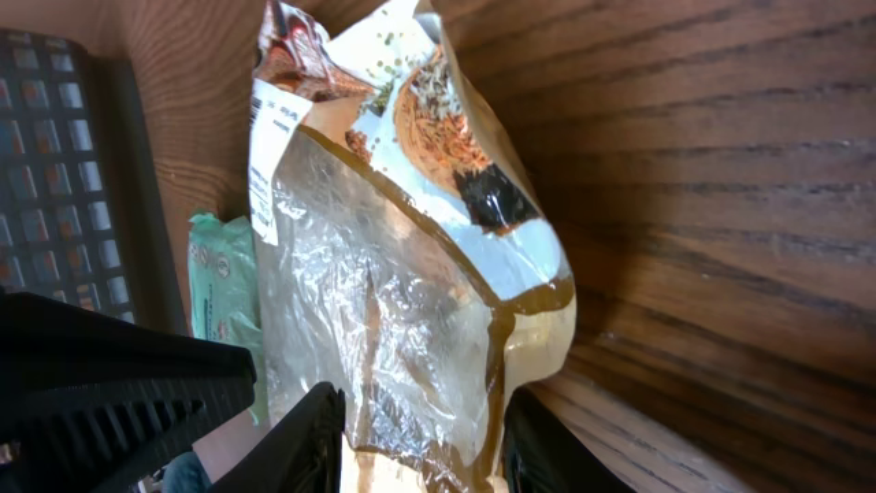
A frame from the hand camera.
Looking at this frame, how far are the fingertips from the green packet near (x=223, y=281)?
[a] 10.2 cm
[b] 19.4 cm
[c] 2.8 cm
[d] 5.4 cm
[b] 19.4 cm
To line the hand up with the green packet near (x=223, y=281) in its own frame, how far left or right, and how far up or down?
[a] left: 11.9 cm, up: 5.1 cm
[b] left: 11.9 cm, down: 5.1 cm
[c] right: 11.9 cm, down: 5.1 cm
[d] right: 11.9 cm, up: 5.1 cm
[b] left: 11.9 cm, down: 5.1 cm
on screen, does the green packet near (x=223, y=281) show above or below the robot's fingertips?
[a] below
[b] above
[b] above
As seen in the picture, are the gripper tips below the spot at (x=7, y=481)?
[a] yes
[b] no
[b] no
